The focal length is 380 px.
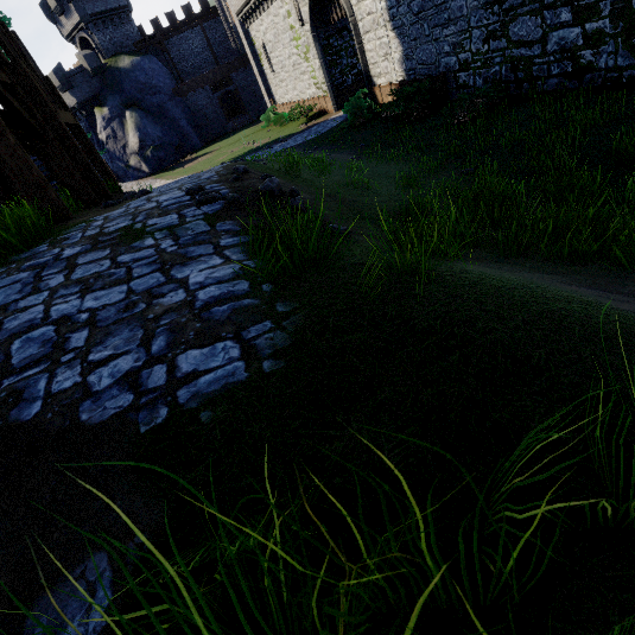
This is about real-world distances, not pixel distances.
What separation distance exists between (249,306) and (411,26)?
19054 millimetres

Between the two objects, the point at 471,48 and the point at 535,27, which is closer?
the point at 535,27

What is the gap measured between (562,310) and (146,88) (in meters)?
45.7

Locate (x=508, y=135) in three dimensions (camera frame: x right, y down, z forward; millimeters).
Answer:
(4921, -4722, 10105)

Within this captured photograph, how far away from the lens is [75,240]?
410 cm

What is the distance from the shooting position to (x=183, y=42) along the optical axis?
4227 centimetres

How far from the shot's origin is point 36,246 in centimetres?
421

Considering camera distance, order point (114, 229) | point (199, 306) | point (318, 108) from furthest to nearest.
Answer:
point (318, 108), point (114, 229), point (199, 306)

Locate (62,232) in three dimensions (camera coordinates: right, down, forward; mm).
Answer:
(-3221, -1077, 4599)

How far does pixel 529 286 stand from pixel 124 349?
2.69 meters

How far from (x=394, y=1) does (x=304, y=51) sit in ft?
35.4

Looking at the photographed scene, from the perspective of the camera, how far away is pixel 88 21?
3540 cm

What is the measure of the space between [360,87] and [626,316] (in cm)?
2779

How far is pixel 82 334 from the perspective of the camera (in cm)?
248

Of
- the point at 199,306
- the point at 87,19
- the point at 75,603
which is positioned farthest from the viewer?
the point at 87,19

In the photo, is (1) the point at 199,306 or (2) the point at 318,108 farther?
(2) the point at 318,108

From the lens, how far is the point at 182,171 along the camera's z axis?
31.0m

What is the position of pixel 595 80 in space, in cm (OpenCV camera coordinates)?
(800, -688, 1140)

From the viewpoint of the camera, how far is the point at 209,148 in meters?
34.9

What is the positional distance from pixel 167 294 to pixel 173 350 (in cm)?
74

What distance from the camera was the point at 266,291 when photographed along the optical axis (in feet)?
8.24

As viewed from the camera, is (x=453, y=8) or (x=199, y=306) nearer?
(x=199, y=306)

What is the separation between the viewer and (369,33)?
1872cm
